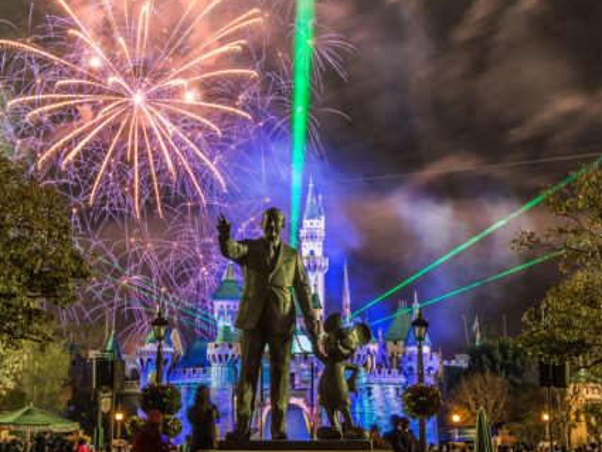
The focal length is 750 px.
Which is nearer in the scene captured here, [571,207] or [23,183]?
[571,207]

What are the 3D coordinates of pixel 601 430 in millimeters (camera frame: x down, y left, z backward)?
(14527, -21389, -53726)

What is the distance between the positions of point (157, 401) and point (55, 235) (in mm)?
6307

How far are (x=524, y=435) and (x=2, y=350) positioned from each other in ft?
181

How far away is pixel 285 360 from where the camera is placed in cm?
852

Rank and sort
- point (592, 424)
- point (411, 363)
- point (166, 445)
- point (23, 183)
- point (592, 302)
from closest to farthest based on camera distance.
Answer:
1. point (166, 445)
2. point (592, 302)
3. point (23, 183)
4. point (592, 424)
5. point (411, 363)

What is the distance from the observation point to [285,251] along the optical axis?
29.2 feet

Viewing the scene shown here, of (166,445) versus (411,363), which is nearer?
(166,445)

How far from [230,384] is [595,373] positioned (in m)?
57.0

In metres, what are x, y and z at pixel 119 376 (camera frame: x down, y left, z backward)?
(3.79, 4.58, -18.95)

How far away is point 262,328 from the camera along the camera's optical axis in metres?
8.61

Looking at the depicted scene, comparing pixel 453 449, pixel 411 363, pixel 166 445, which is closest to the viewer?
pixel 166 445

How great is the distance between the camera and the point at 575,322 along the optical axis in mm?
15663

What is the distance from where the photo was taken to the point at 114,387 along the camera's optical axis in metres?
18.6

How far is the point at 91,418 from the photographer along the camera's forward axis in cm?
7541

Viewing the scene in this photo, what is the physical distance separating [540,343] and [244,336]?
9.16 metres

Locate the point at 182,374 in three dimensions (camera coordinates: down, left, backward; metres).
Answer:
(14.69, 11.76, -74.14)

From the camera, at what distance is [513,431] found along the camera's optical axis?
69.0 meters

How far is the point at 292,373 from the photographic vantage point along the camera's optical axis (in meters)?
71.4

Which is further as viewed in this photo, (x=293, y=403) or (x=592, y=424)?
(x=293, y=403)

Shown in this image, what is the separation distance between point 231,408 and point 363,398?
45.3 feet

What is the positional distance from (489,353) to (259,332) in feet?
236

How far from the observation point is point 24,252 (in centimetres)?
1800
